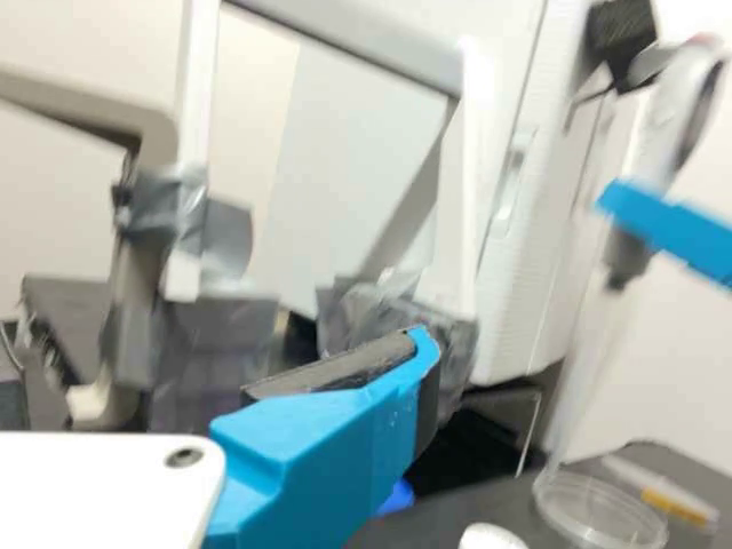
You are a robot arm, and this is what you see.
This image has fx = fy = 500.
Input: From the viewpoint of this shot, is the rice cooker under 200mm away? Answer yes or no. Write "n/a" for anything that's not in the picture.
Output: n/a
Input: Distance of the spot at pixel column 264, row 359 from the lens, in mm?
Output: 399
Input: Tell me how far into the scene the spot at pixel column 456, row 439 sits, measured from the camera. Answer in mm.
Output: 801
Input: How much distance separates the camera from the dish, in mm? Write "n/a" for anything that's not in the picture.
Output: 399
